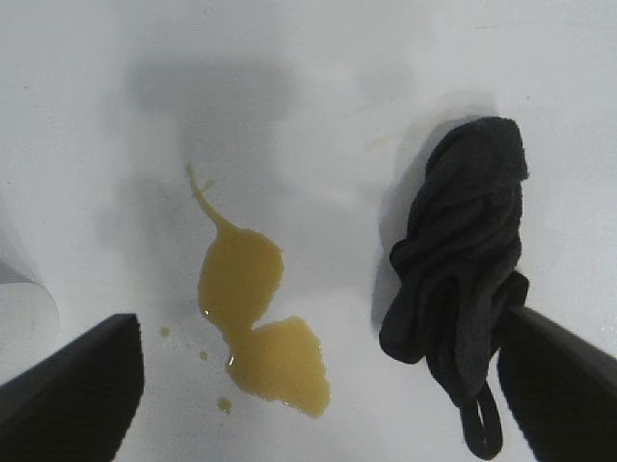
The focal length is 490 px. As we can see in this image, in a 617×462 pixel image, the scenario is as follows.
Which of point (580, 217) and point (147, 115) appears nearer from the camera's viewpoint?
point (580, 217)

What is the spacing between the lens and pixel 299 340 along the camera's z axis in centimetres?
26.8

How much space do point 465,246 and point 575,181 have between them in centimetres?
6.3

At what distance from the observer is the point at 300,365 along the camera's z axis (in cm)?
26.8

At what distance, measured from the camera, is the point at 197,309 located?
0.287 metres

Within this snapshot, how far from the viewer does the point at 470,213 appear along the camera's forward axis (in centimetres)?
21.0

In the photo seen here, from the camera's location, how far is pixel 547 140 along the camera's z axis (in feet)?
0.754

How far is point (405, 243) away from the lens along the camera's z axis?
0.745ft

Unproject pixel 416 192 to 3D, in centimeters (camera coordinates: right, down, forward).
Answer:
(5.3, -1.4, 24.7)

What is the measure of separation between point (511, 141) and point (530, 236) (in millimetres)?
53

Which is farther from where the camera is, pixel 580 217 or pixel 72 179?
pixel 72 179

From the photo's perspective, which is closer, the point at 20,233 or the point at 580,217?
the point at 580,217

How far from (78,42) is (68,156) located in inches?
2.77

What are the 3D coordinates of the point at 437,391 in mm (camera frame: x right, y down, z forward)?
(62, 85, 247)

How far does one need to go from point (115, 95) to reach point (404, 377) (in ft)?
0.762

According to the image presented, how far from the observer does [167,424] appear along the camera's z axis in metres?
0.291

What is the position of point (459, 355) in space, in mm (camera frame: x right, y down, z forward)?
(58, 54, 197)

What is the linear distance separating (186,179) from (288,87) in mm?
80

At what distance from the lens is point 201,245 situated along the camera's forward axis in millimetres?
285

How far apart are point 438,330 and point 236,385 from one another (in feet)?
0.417

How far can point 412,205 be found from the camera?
225mm
